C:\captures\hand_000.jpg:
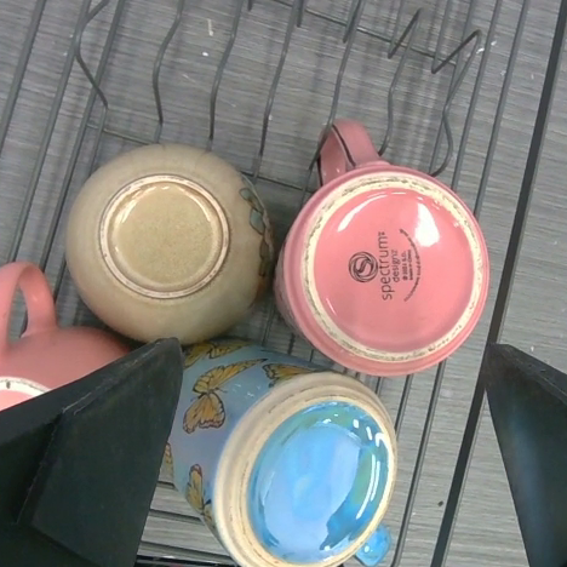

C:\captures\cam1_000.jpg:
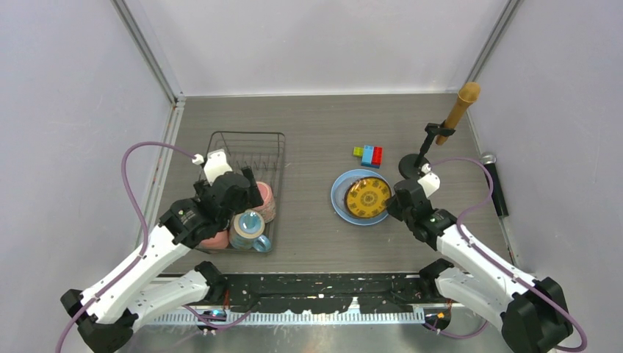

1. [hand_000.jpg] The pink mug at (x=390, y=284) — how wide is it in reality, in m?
0.085
